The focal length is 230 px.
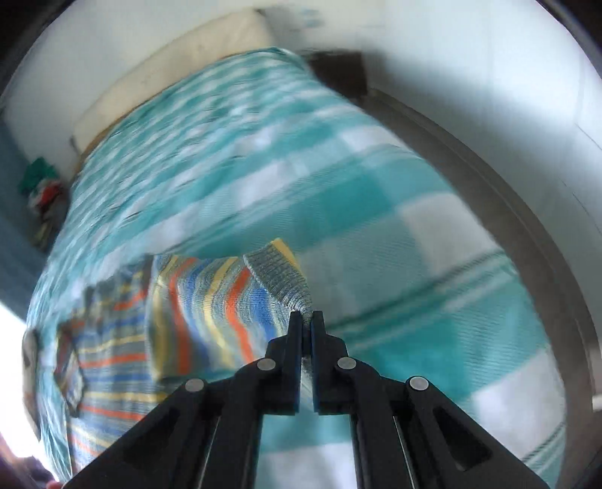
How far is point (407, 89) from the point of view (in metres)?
1.027

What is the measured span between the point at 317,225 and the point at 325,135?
0.604 feet

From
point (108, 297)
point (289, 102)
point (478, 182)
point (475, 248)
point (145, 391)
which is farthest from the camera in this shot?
point (478, 182)

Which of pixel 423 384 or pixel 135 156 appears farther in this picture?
pixel 135 156

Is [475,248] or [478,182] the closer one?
[475,248]

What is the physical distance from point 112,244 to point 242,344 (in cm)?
44.3

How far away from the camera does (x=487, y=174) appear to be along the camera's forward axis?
748mm

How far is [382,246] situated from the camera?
0.188m

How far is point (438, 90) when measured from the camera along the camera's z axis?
2.587 feet

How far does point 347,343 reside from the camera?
16.4 cm

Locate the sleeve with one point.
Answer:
[278,271]

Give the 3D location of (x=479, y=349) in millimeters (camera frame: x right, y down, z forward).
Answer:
(128, 67, 125)

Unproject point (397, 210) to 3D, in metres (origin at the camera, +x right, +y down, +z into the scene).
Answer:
(0.085, -0.043, 0.198)

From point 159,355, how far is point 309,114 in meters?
0.463

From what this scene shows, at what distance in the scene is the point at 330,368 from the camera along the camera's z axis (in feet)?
0.254

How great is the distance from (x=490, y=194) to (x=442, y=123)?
19.44 inches

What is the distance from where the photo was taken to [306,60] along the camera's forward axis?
3.072ft

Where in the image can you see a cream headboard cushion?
(169, 64)

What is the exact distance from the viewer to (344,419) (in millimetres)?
137
